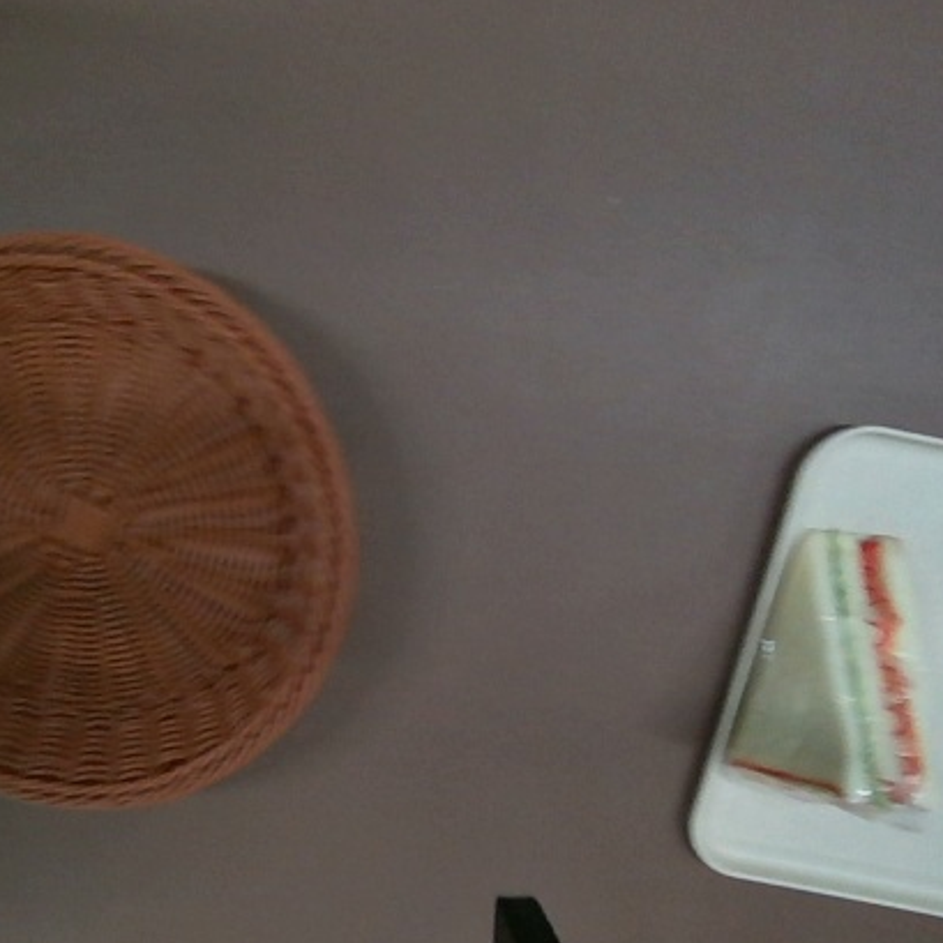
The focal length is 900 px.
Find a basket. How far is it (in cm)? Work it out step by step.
Pixel: (70, 515)
Edges: (72, 236), (72, 805)
Size in the image = 805 - 236 = 569 px
Real size ≈ 29.2 cm
Depth = focal length · real size / size in the image = 900 · 29.2 / 569 = 46.2 cm
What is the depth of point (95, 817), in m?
0.54
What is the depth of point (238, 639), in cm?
49.5
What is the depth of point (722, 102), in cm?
43.5
